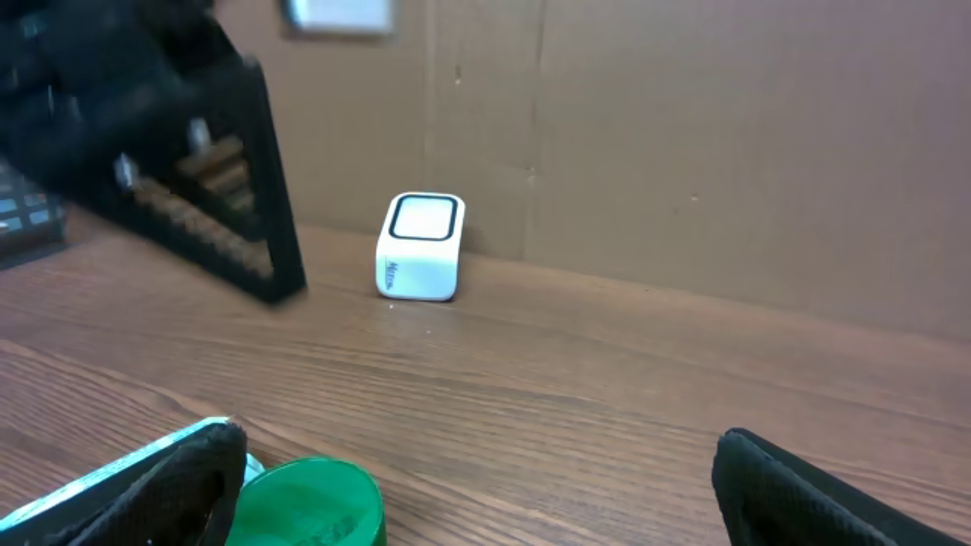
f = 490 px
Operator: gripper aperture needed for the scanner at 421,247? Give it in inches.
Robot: roughly 3.6in
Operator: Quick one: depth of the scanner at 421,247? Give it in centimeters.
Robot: roughly 52.7cm
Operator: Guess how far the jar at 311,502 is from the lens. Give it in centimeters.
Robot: roughly 20.5cm
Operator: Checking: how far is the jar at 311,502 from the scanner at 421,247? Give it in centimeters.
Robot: roughly 34.5cm
